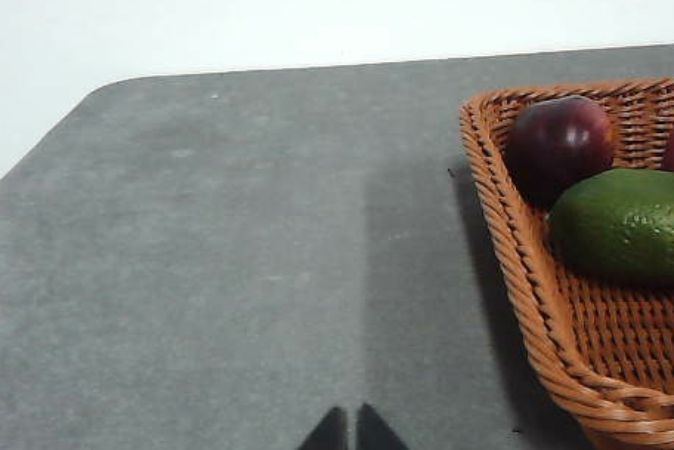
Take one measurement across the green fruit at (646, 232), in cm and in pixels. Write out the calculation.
Real size ≈ 5.4 cm
Opposite edges: (644, 284), (650, 170)
Size in the image = √((650 − 644)² + (284 − 170)²) = 114 px
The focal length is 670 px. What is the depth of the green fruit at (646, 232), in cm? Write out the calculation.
Depth = focal length × real size ÷ size in the image = 670 × 5.4 ÷ 114 = 31.7 cm
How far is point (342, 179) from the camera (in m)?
0.476
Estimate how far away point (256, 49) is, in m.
0.695
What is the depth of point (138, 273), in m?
0.386
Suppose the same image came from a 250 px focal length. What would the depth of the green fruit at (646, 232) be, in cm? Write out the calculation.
Depth = focal length × real size ÷ size in the image = 250 × 5.4 ÷ 114 = 11.8 cm
